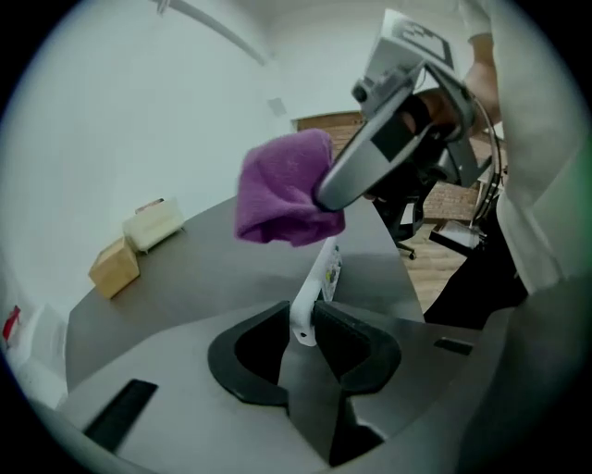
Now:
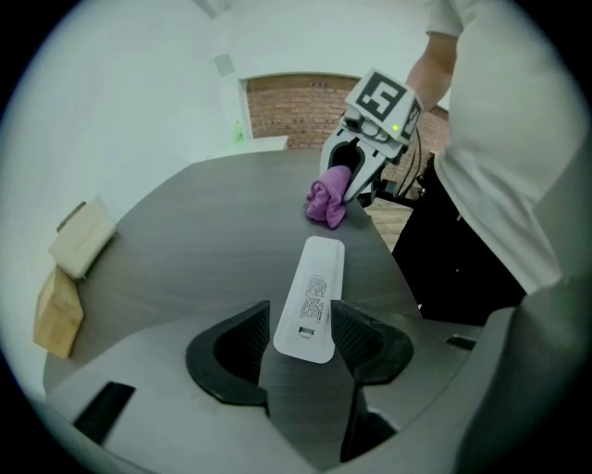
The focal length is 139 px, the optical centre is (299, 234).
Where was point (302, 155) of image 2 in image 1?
hidden
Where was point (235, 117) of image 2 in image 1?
hidden
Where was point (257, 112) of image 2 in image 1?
hidden
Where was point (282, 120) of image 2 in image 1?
hidden
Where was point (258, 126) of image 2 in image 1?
hidden
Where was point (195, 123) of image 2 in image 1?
hidden
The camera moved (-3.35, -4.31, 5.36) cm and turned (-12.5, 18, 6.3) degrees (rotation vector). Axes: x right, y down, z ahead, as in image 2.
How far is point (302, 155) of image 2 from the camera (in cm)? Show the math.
Match in image 1: hidden, so can't triangulate
Depth by eye ≈ 58.5 cm
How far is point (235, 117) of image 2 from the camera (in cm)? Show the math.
Match in image 1: hidden, so can't triangulate
Depth by eye ≈ 106.1 cm
